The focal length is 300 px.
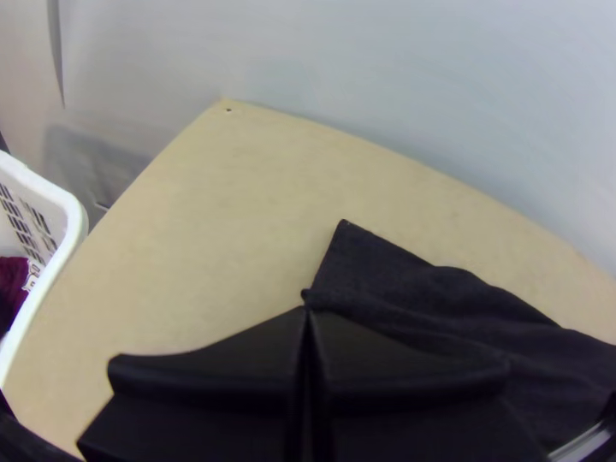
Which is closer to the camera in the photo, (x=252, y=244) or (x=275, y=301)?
(x=275, y=301)

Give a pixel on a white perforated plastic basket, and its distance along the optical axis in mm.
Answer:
(75, 217), 202 mm

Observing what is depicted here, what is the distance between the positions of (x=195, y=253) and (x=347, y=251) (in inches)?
4.47

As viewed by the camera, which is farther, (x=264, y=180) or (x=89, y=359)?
(x=264, y=180)

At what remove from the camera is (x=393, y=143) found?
35.1 centimetres

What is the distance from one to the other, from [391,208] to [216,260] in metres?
0.170

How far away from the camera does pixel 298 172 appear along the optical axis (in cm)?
28.2

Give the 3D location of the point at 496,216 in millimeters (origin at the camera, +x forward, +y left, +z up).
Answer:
(318, -237, 19)

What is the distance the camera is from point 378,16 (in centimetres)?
23.9

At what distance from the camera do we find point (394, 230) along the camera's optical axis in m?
0.262

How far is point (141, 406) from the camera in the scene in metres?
0.038

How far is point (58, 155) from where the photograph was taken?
1.727 feet

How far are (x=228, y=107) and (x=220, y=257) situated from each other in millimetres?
215

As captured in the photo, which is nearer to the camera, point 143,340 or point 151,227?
point 143,340

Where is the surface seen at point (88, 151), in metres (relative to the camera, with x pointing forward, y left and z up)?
(0.490, 0.471, 0.173)

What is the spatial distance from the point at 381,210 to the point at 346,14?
0.209 m

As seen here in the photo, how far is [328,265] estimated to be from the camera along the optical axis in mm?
212

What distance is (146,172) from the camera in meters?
0.246
